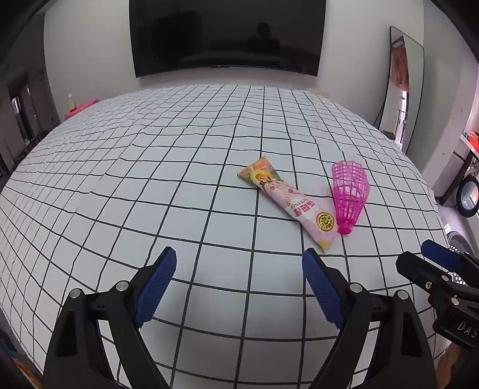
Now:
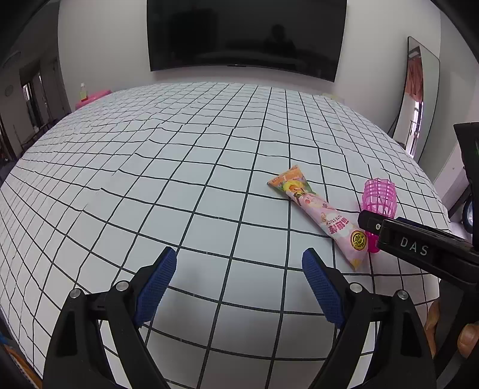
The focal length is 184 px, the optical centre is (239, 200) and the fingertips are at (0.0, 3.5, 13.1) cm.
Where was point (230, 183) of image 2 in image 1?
[202, 177]
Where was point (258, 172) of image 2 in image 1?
[229, 165]
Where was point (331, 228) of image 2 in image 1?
[296, 211]
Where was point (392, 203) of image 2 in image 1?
[360, 184]
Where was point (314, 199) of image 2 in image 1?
[280, 185]
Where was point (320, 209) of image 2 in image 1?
[285, 193]
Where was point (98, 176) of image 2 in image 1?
[87, 180]
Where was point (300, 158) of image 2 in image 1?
[272, 150]
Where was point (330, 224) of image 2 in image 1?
[295, 207]
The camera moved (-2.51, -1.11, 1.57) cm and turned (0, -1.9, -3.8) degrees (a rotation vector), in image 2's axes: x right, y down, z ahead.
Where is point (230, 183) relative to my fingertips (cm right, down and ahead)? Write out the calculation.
In image 1: (202, 177)
Lens distortion: small
Corrected for the turn = (202, 177) rotated by (0, 1.9, 3.8) degrees = (210, 175)
Shift in x = 210 - 230 = -20 px
Pixels from centre = 210 - 239 = -29 px
Depth = (focal length * move right - pixels from centre * move ahead) / shift = (184 * (-2.51) - (-29) * 1.57) / (-20) = (-461.84 - (-45.53)) / (-20) = -416.31 / (-20) = 20.8 cm
Right of the camera = (x - centre x) * depth / focal length = (230 - 239) * 20.8 / 184 = -1.0 cm
Down from the camera = (y - centre y) * depth / focal length = (183 - 200) * 20.8 / 184 = -1.9 cm
Offset = (right, down, depth) - fingertips = (-1.0, -1.9, 20.8) - (0.0, 3.5, 13.1) = (-1.0, -5.4, 7.7) cm
Is that point where the fingertips would close? no
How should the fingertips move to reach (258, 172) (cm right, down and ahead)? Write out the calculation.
In image 1: (229, 165)
Lens distortion: small
Corrected for the turn = (229, 165) rotated by (0, 1.9, 3.8) degrees = (237, 165)
Shift in x = 237 - 258 = -21 px
Pixels from centre = 237 - 239 = -2 px
Depth = (focal length * move right - pixels from centre * move ahead) / shift = (184 * (-2.51) - (-2) * 1.57) / (-21) = (-461.84 - (-3.14)) / (-21) = -458.7 / (-21) = 21.8 cm
Right of the camera = (x - centre x) * depth / focal length = (258 - 239) * 21.8 / 184 = 2.3 cm
Down from the camera = (y - centre y) * depth / focal length = (172 - 200) * 21.8 / 184 = -3.3 cm
Offset = (right, down, depth) - fingertips = (2.3, -3.3, 21.8) - (0.0, 3.5, 13.1) = (2.3, -6.8, 8.7) cm
Is that point where the fingertips would close? no
